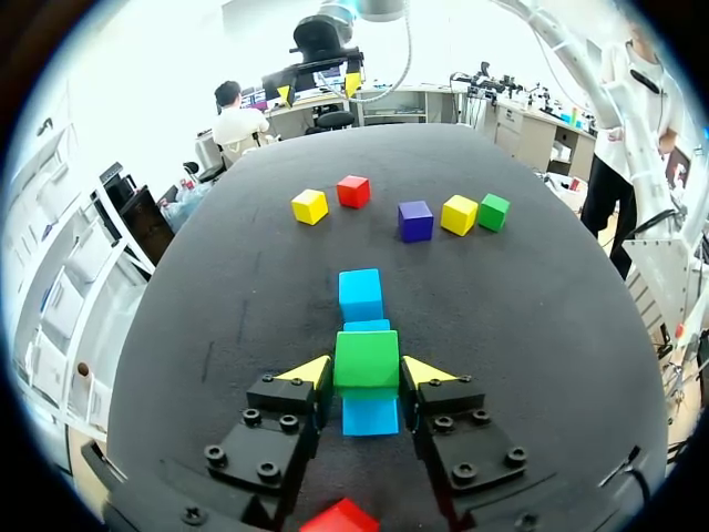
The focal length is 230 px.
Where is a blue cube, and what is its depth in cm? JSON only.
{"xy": [360, 287], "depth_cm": 16.9}
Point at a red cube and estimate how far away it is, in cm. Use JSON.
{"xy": [352, 188], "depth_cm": 27.3}
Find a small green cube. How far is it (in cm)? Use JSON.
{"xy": [493, 207], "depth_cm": 22.5}
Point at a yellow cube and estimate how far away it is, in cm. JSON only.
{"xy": [308, 204], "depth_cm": 25.8}
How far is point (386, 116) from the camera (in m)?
2.220
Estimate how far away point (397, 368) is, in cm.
10.0
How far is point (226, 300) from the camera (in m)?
0.212
